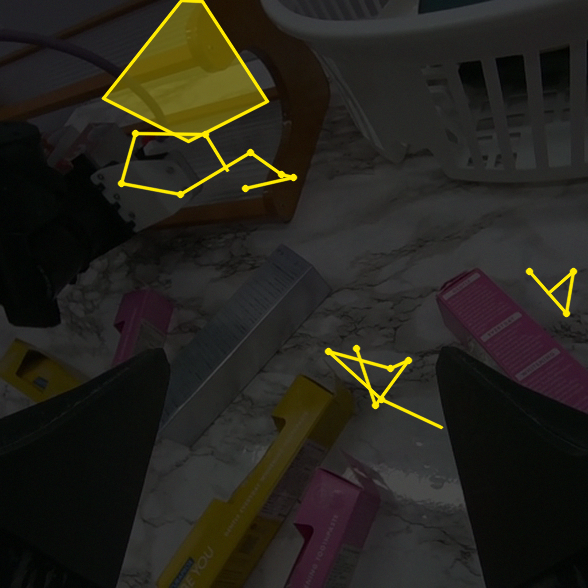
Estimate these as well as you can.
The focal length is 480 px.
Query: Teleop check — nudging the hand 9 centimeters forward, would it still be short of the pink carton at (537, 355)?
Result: no
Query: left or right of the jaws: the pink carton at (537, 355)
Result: right
